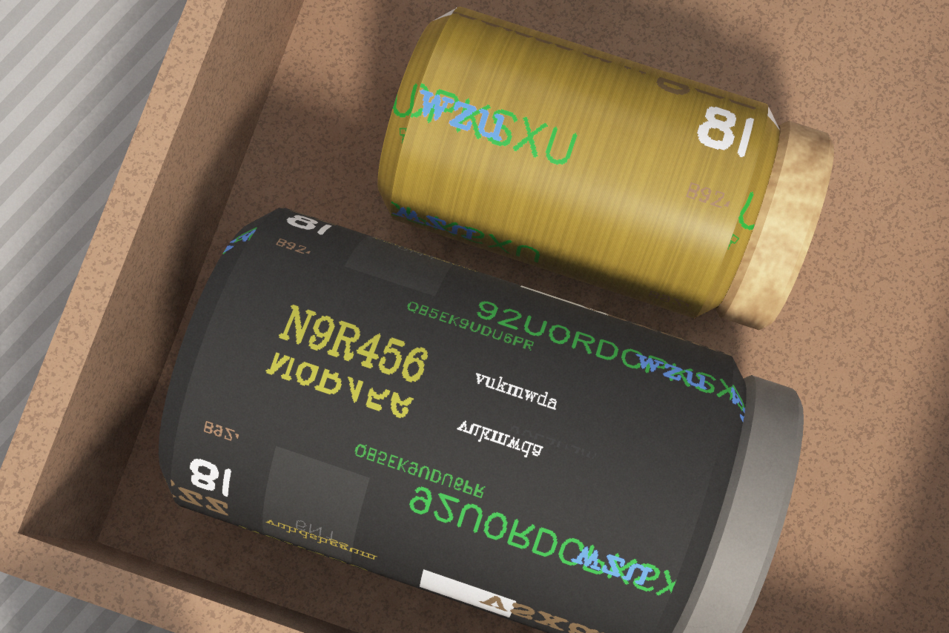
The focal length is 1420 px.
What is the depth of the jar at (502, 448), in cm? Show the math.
Physical span ≈ 14.8 cm
Endpoints: (181, 343), (778, 539)
Span in pixels = √((778 − 181)² + (539 − 343)²) = 628 px
Depth = focal length × physical span / span in pixels = 1420 × 14.8 / 628 = 33.5 cm
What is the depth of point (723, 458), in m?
0.33
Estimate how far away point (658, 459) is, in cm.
32.9
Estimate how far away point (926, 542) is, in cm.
40.7
